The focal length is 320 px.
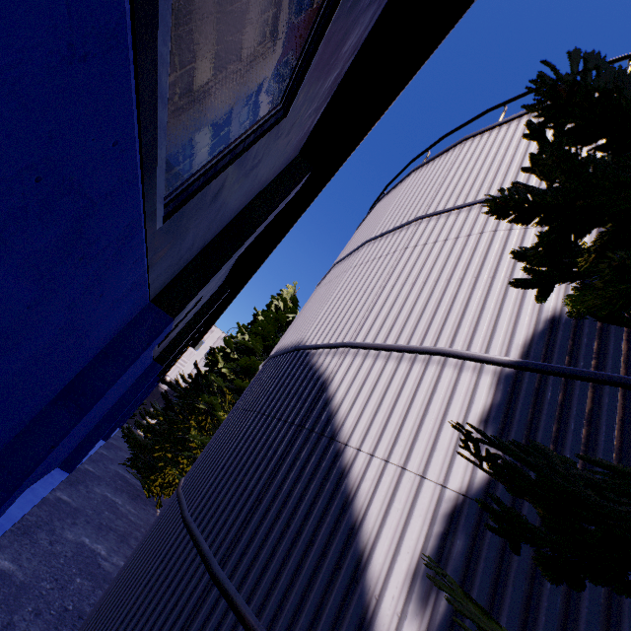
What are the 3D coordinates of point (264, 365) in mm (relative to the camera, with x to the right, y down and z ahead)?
(-1219, 1195, 7574)

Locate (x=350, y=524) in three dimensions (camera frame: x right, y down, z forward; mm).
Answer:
(322, 1916, 2898)

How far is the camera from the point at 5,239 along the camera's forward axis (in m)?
1.67

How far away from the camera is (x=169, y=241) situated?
13.2 feet

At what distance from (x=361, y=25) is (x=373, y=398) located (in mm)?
5165

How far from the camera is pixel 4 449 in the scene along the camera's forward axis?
429 cm

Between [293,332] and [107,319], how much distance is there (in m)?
3.71

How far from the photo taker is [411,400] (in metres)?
3.42

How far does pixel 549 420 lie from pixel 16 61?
12.7ft

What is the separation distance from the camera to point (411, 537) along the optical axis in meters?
2.58

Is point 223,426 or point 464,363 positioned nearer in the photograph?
point 464,363

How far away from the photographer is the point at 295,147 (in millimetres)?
6824

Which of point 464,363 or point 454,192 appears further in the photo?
point 454,192

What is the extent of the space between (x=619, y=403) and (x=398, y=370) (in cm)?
193

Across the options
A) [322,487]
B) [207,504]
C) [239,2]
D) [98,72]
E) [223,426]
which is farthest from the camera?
[223,426]

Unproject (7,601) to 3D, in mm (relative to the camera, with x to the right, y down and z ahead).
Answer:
(-5283, 4911, 5410)

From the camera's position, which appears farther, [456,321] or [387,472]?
[456,321]

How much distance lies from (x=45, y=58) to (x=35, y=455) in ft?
17.2

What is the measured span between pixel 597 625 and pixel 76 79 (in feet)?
13.1

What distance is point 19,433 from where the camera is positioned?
4.39 meters

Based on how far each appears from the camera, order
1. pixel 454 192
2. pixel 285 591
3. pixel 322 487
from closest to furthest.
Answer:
pixel 285 591 < pixel 322 487 < pixel 454 192

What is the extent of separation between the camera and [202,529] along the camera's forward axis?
13.4ft

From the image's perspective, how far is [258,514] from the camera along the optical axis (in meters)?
3.58
